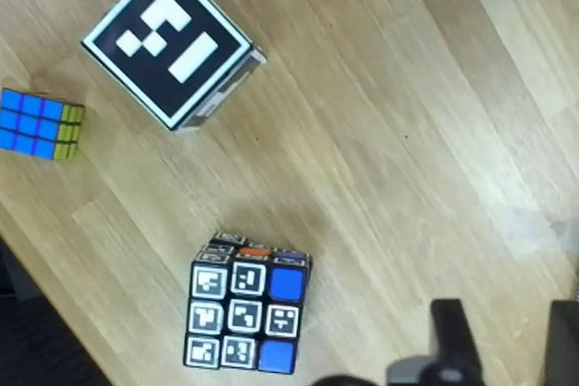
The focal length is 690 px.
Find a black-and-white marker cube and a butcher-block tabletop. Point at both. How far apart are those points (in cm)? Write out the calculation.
Black-and-white marker cube: pixel (167, 45), depth ~ 30.5 cm
Butcher-block tabletop: pixel (405, 166), depth ~ 37.6 cm
Gap across the image ~ 11.6 cm
Depth gap = 37.6 - 30.5 = 7.1 cm
Straight-line distance = sqrt(gap across the image**2 + depth gap**2) = sqrt(11.6**2 + 7.1**2) = 13.6 cm
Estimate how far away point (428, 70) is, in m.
0.367
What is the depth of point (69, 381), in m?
1.151
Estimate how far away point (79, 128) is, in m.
0.362
